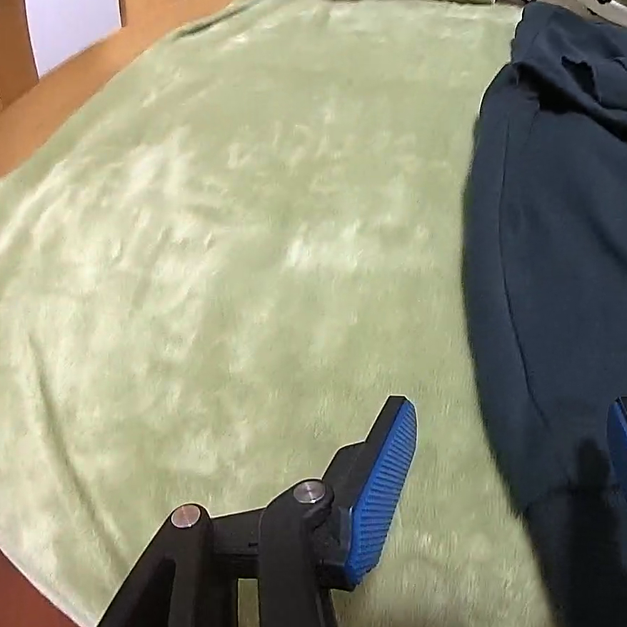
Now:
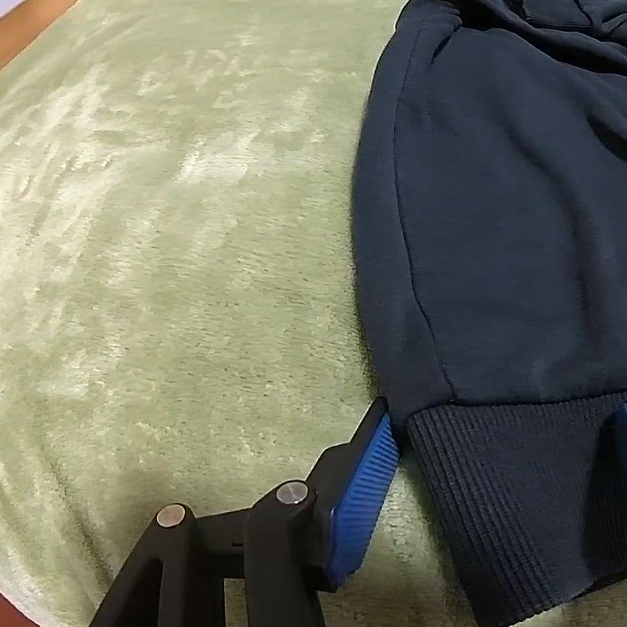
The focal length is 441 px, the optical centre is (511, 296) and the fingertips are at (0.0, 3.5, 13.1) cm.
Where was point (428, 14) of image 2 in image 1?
[511, 102]
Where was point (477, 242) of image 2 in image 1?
[578, 343]
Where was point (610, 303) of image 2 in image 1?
out of view
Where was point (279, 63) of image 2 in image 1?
[368, 145]
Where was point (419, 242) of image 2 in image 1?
[530, 345]
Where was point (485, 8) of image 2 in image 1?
[559, 90]
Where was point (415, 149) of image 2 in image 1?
[516, 251]
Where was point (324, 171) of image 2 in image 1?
[433, 270]
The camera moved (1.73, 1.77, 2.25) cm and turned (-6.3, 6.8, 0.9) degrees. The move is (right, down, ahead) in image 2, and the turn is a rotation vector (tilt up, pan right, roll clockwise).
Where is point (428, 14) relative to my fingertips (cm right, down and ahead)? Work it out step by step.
Match in image 1: (511, 102)
Lens distortion: too large to triangulate
Estimated depth ≈ 23.2 cm
Right of the camera ≈ -5.2 cm
Down from the camera ≈ -17.7 cm
Offset = (right, down, depth) - fingertips = (-5.2, -17.7, 23.2) - (0.0, 3.5, 13.1) = (-5.2, -21.2, 10.1) cm
Between the fingers? no
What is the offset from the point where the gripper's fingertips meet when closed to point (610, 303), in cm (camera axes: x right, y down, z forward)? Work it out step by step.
Match in image 1: out of view, so can't triangulate
Estimated depth ≈ 13.9 cm
Right of the camera = (x - centre x) · depth / focal length = (610 - 511) · 13.9 / 441 = 3.1 cm
Down from the camera = (y - centre y) · depth / focal length = (303 - 296) · 13.9 / 441 = 0.2 cm
Offset = (right, down, depth) - fingertips = (3.1, 0.2, 13.9) - (0.0, 3.5, 13.1) = (3.1, -3.3, 0.8) cm
Between the fingers? no
